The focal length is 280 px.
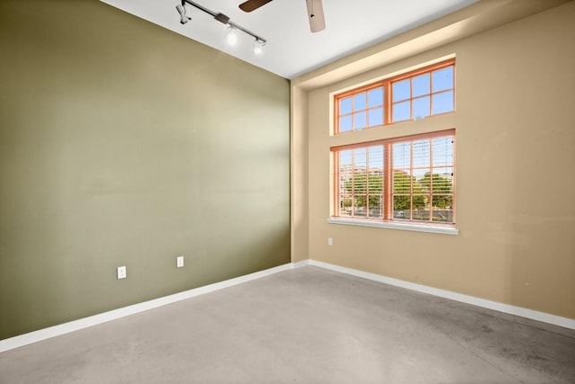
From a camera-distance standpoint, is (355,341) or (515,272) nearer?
(355,341)

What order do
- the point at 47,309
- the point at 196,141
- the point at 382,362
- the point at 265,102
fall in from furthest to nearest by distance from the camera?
the point at 265,102 → the point at 196,141 → the point at 47,309 → the point at 382,362

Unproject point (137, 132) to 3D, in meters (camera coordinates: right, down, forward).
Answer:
(-1.51, -0.60, 2.78)

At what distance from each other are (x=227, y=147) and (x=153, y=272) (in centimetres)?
167

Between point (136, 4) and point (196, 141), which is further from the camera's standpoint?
point (196, 141)

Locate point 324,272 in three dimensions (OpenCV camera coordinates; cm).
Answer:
(54, 119, 408)

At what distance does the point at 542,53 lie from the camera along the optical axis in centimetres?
253

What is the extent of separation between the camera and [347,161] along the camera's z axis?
13.6ft

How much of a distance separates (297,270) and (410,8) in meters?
3.50

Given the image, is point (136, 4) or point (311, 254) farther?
point (311, 254)

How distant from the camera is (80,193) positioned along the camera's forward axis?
8.08 ft

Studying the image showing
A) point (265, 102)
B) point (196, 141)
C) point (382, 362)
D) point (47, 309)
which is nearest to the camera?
point (382, 362)

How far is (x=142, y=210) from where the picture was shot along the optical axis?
281 centimetres

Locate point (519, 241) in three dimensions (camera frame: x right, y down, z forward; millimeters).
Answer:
(2218, 473, 2650)

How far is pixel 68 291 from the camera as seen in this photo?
2403mm

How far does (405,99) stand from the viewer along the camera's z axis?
11.6ft

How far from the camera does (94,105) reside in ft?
8.31

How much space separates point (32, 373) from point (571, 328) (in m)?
4.19

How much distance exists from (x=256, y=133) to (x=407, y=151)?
2000 millimetres

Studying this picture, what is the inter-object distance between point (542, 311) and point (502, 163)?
1.41 meters

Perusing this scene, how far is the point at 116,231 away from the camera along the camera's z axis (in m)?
2.66

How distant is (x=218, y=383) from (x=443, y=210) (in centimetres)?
288

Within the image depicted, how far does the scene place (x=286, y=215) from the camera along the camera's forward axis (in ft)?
14.1
